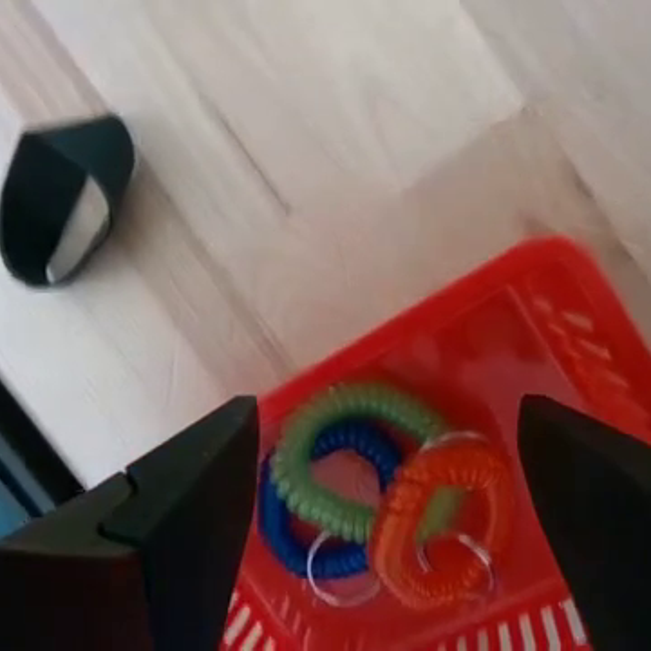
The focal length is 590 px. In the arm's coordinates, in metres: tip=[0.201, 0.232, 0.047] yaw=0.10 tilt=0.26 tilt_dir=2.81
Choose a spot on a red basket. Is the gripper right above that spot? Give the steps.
Red basket: pixel (521, 331)
Spot straight below the gripper: (428, 340)
Error right in the image: about 0.024 m
Error up in the image: about 0.004 m
Image right, in the arm's axes = (cos(yaw), sin(yaw)) = (cos(0.10), sin(0.10)) = (0.995, 0.100)
Image up, in the arm's axes = (-sin(yaw), cos(yaw)) = (-0.100, 0.995)
Move = error right * image right + error up * image up = 0.024 * (0.995, 0.100) + 0.004 * (-0.100, 0.995) = (0.023, 0.006) m
New position = tip + move = (0.201, 0.232) + (0.023, 0.006) = (0.224, 0.238) m
Length of the move = sqrt(0.023^2 + 0.006^2) = 0.024 m
Lined up (within 0.02 m)? 0.024 >= 0.02, so no
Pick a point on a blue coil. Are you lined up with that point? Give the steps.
Blue coil: pixel (353, 434)
Spot straight below the gripper: (428, 340)
Error right in the image: about -0.020 m
Error up in the image: about -0.025 m
Image right, in the arm's axes = (cos(yaw), sin(yaw)) = (cos(0.10), sin(0.10)) = (0.995, 0.100)
Image up, in the arm's axes = (-sin(yaw), cos(yaw)) = (-0.100, 0.995)
Move = error right * image right + error up * image up = -0.020 * (0.995, 0.100) + (-0.025) * (-0.100, 0.995) = (-0.017, -0.027) m
New position = tip + move = (0.201, 0.232) + (-0.017, -0.027) = (0.184, 0.205) m
Length of the move = sqrt((-0.017)^2 + (-0.027)^2) = 0.032 m
Lined up (within 0.02 m)? 0.032 >= 0.02, so no
